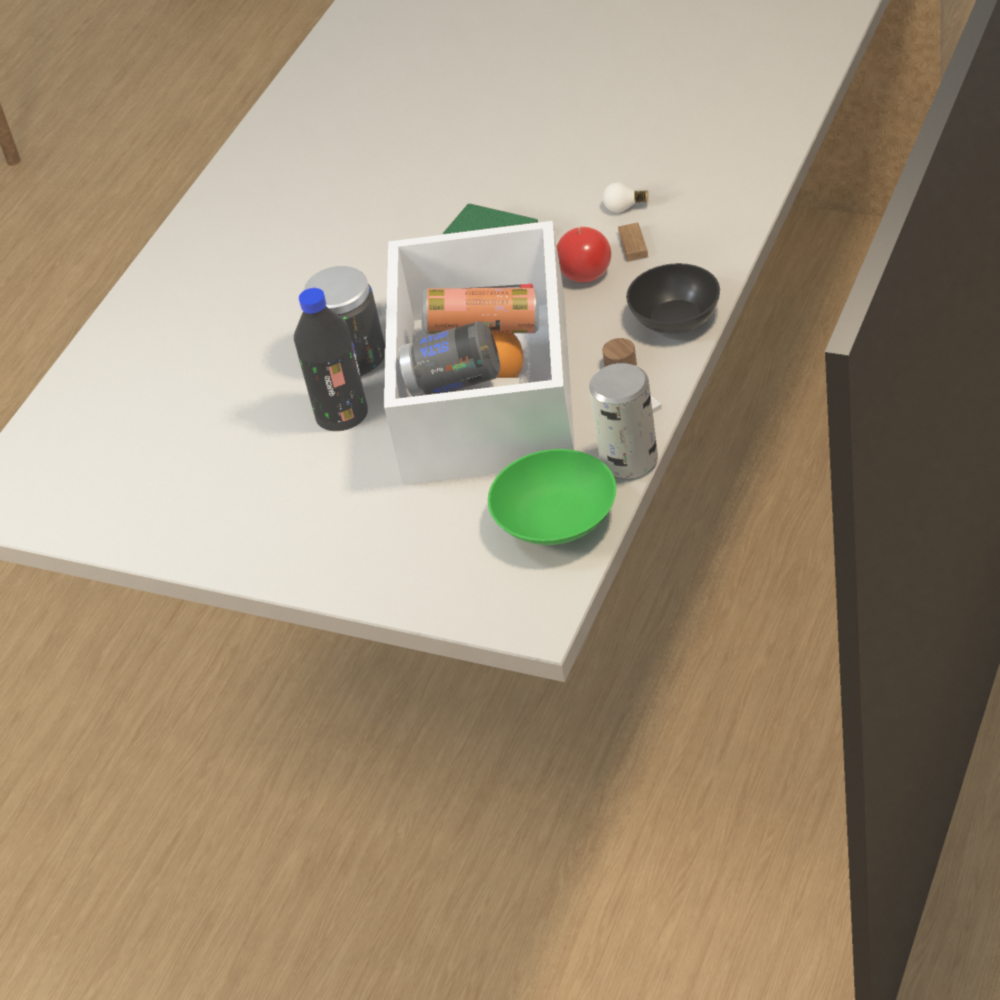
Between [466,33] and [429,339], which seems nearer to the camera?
[429,339]

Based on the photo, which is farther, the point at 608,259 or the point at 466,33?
the point at 466,33

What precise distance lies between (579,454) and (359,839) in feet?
2.499

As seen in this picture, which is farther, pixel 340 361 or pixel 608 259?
pixel 608 259

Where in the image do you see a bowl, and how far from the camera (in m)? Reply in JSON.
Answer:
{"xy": [552, 496], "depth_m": 2.418}

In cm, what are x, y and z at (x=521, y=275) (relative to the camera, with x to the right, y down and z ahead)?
(2.6, -27.4, 262.8)

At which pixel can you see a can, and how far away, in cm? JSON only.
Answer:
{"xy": [624, 420], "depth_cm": 235.9}

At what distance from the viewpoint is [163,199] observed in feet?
13.235

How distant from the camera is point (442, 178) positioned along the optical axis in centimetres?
288.4

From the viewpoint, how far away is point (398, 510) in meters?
2.442

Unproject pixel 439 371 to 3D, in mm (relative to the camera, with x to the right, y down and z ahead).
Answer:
(-68, -144, 2406)

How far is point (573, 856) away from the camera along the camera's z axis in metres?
2.838

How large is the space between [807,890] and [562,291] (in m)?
0.825

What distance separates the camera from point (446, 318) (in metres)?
2.492

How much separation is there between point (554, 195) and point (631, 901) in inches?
36.33

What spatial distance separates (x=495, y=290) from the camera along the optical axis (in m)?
2.504

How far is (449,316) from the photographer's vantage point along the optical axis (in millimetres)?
2491

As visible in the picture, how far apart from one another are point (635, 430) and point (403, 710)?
2.732ft

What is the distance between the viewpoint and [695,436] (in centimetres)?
337.5
